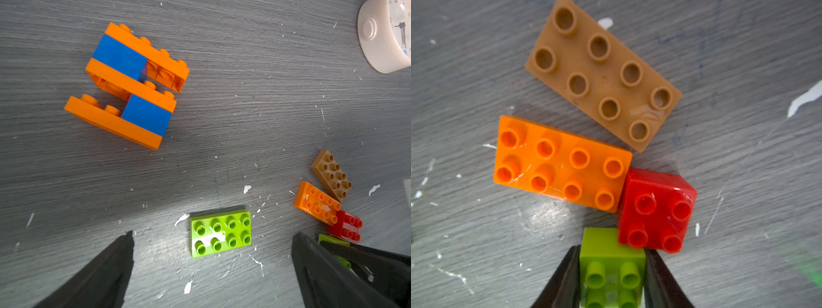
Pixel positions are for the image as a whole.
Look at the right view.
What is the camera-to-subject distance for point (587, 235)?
0.088 meters

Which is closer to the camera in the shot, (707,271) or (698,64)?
(698,64)

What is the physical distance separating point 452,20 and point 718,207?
0.155 m

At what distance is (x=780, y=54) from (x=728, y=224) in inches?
3.32

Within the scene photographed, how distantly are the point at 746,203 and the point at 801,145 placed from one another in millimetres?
38

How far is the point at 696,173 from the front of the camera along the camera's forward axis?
0.092 metres

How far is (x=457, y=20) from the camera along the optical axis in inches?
2.97

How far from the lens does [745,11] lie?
7.5 centimetres

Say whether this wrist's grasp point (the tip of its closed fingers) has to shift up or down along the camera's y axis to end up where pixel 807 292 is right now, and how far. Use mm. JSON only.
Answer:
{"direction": "down", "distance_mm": 33}

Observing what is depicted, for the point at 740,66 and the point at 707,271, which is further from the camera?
the point at 707,271

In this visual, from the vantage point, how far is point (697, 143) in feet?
0.289

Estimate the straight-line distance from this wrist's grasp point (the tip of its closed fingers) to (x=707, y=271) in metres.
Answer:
0.060

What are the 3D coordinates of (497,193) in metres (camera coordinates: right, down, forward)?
(-0.065, 0.020, 0.094)

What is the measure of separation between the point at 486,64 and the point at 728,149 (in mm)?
123

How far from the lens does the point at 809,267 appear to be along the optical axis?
4.20 inches

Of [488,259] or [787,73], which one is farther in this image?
[488,259]

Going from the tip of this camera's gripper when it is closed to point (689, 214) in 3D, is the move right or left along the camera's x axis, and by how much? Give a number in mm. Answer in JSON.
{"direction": "right", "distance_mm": 30}

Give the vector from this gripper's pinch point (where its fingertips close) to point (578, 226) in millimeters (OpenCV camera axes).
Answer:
(-23, -12, 4)

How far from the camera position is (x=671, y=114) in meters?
0.085

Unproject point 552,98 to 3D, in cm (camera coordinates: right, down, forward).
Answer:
(-3.1, -2.5, 8.3)

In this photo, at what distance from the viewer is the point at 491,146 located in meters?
0.088

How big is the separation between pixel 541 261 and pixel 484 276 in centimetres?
3.8

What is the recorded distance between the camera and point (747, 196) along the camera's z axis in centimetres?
9.6

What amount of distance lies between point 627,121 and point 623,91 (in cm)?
1.1

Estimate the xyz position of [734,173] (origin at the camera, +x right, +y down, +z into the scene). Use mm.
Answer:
(63, 10, 92)
